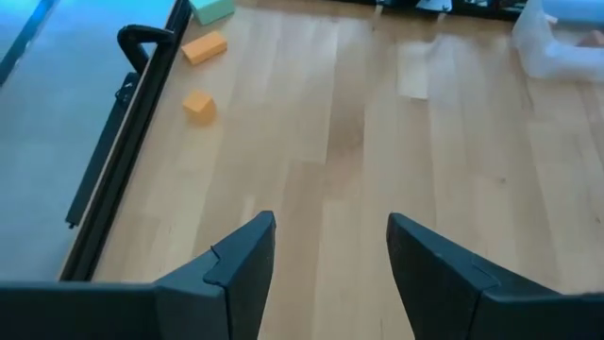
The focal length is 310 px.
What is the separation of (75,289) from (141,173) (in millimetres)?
396

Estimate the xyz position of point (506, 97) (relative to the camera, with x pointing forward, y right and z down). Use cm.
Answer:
(46.7, 31.2, -11.7)

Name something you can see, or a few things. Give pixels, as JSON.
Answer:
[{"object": "teal block", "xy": [212, 9]}]

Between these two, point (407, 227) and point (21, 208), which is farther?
point (21, 208)

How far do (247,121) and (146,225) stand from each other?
18.5 centimetres

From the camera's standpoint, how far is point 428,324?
0.252 ft

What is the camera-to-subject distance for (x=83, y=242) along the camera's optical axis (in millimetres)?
339

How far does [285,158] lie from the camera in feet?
1.330

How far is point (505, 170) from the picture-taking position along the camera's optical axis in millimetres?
409

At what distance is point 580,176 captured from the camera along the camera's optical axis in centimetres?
40.9

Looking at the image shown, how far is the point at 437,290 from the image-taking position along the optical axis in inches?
2.84

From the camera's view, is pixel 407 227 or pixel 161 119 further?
pixel 161 119

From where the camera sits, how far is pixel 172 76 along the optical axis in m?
0.457

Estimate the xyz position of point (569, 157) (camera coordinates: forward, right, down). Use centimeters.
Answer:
(42.2, 37.0, -2.3)

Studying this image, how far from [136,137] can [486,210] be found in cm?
46.0

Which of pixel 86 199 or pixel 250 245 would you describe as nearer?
pixel 250 245

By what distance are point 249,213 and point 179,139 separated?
0.478 ft

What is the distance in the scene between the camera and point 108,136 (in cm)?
86.6
